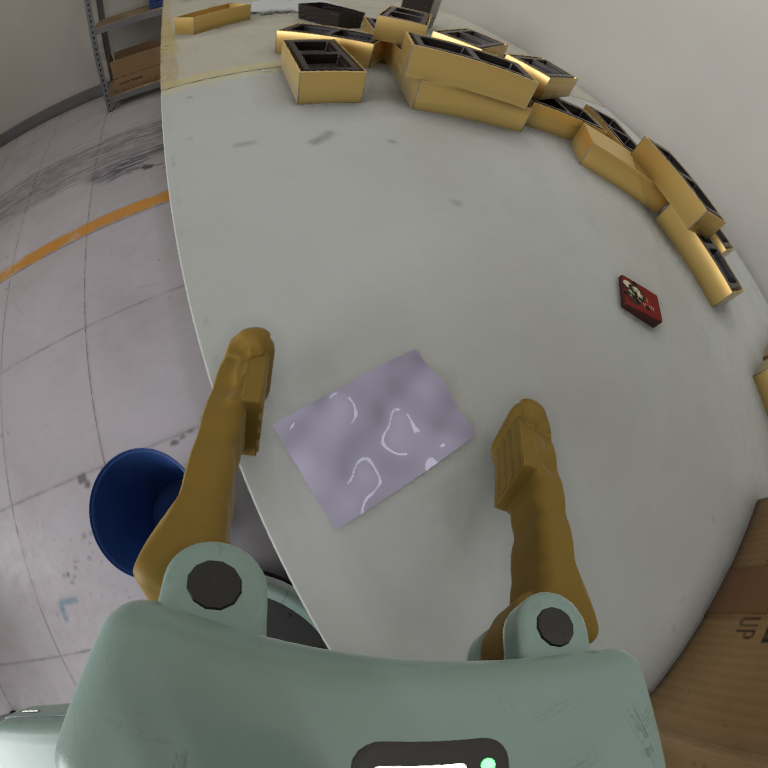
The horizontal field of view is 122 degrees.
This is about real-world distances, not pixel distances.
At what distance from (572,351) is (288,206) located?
19.0 centimetres

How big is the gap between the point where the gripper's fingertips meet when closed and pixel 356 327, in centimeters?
4.9

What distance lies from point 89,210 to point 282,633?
5.365 feet

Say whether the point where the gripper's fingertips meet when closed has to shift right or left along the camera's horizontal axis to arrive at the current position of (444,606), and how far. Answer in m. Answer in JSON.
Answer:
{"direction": "right", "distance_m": 0.022}

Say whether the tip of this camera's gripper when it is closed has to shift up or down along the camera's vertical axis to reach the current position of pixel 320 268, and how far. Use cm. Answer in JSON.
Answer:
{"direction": "up", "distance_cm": 6.5}

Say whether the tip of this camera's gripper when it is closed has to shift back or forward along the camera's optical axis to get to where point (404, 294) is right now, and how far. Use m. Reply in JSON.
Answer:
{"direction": "forward", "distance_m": 0.047}

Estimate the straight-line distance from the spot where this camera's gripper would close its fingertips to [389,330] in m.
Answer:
0.048

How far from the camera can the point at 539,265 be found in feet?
0.708

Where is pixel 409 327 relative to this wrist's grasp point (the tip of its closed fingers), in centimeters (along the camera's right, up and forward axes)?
(1.0, 3.3, 4.0)

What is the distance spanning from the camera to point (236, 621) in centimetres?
4.4

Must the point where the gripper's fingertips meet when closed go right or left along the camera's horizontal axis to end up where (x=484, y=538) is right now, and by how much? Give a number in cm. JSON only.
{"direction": "right", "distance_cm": 4.1}

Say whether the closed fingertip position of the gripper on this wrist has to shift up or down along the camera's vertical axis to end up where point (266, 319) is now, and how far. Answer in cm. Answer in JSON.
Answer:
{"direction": "up", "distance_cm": 3.5}

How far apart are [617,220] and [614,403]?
8.41 inches

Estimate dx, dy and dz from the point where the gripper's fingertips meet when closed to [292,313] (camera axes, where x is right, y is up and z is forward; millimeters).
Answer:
(-46, 38, 30)

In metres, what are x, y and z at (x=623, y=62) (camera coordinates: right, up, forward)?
(0.501, 0.672, 0.412)

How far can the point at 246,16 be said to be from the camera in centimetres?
36.0

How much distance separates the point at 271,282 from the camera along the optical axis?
0.170 metres

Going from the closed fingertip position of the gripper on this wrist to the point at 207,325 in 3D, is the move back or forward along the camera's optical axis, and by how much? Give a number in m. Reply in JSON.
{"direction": "forward", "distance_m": 0.019}

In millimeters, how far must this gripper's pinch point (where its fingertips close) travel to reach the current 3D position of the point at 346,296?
66

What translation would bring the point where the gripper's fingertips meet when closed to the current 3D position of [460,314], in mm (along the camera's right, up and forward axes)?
(38, 42, 49)
